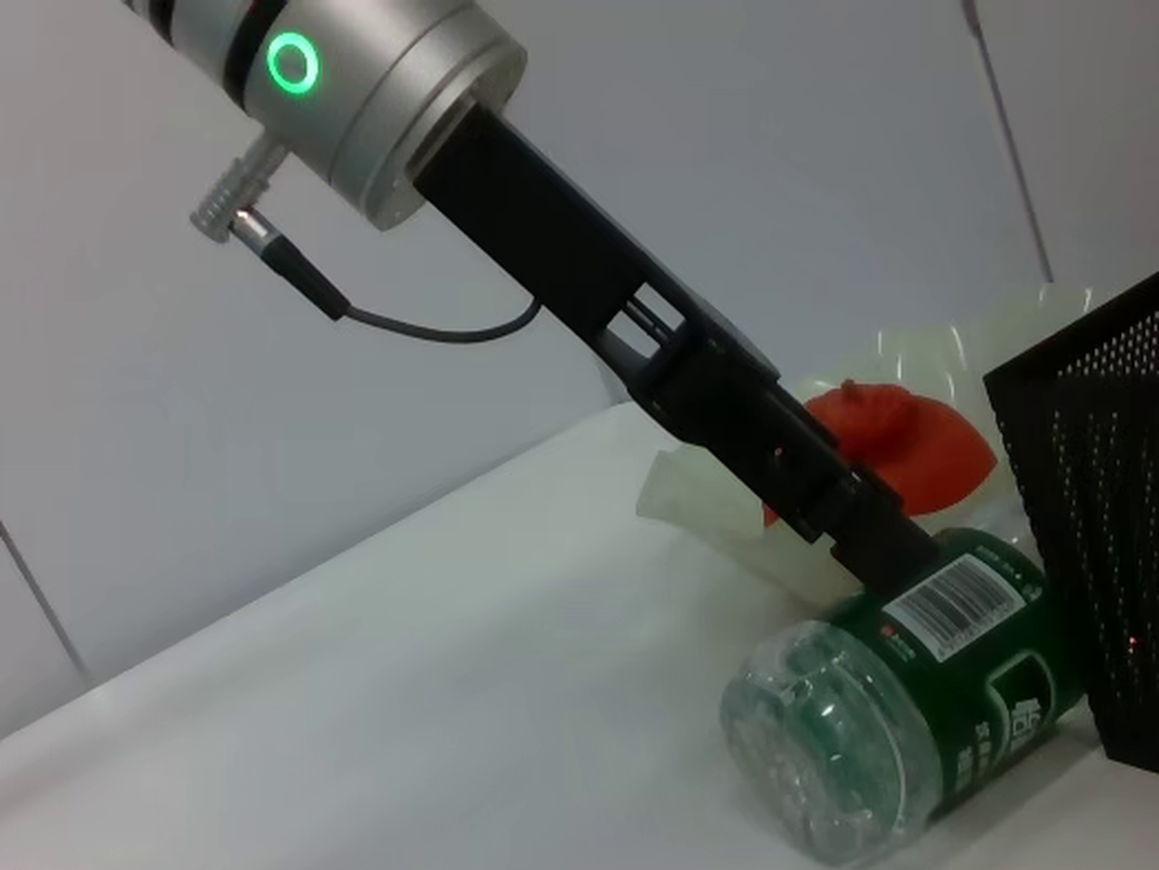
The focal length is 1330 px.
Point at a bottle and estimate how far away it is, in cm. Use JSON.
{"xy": [899, 705], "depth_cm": 32.4}
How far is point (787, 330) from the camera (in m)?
0.776
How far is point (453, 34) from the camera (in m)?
0.305
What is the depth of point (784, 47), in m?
0.667
